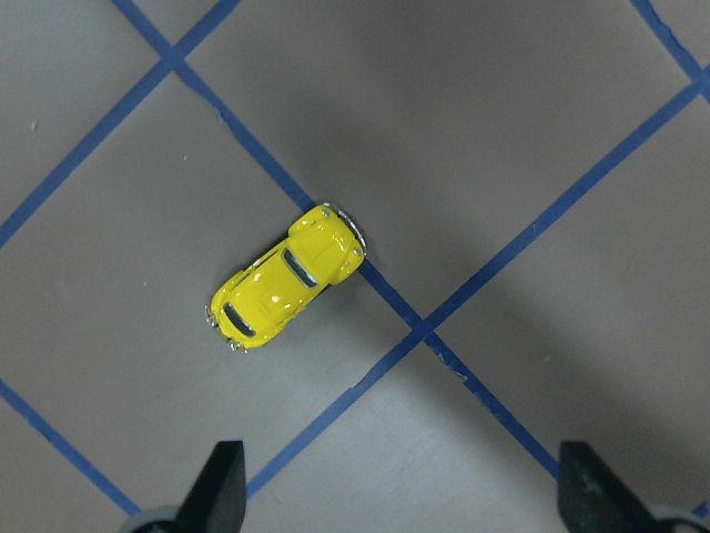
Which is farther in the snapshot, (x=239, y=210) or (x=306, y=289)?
(x=239, y=210)

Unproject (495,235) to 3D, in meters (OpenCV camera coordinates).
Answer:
(0.092, -0.022, 0.343)

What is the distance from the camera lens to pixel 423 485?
1.209 feet

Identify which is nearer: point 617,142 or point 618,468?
point 617,142

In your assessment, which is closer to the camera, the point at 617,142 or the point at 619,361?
the point at 617,142

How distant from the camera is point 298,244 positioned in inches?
12.33

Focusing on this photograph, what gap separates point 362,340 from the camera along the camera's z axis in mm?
353

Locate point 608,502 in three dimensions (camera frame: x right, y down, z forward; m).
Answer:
(0.056, 0.052, 0.115)

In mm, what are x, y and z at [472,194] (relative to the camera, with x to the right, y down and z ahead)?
(75, -49, 339)

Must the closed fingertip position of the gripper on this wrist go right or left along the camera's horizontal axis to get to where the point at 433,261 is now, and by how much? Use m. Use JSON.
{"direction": "right", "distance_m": 0.038}

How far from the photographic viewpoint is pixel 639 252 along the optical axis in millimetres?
346

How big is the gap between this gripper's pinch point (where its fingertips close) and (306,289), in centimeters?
16.4

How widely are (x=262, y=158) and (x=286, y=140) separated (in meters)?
0.020

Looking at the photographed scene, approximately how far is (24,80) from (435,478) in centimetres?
38.2

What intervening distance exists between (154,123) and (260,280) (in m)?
0.125

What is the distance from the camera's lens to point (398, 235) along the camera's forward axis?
0.343 m

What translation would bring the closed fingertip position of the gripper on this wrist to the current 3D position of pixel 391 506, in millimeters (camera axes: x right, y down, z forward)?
(11, 114, 210)

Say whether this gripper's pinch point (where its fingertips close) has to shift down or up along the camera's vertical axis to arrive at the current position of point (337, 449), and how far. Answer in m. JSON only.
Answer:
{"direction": "down", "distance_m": 0.070}

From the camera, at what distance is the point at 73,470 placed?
0.364 m

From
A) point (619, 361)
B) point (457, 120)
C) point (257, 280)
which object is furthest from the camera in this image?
point (619, 361)

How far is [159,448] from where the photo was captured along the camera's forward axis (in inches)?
14.27

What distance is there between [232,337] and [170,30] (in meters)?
0.197

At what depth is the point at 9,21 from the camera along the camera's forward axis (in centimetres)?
32.1

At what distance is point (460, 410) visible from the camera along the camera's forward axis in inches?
14.20

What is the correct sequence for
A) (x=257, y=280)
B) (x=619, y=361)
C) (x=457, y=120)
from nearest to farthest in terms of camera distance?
(x=257, y=280)
(x=457, y=120)
(x=619, y=361)

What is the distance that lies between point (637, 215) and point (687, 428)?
0.517ft

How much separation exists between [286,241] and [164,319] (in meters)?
0.107
